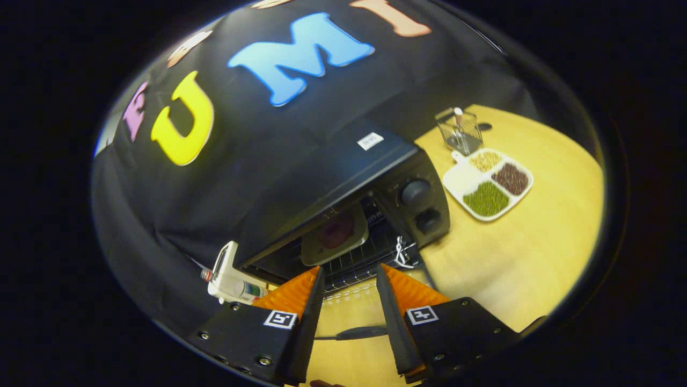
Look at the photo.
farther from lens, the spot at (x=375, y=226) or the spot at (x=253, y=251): The spot at (x=375, y=226)
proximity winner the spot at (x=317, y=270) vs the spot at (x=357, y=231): The spot at (x=317, y=270)
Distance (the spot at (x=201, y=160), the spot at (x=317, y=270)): 547 millimeters
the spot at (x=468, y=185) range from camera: 279 millimeters
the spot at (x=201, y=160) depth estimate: 401 millimeters
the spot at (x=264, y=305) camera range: 75 millimeters
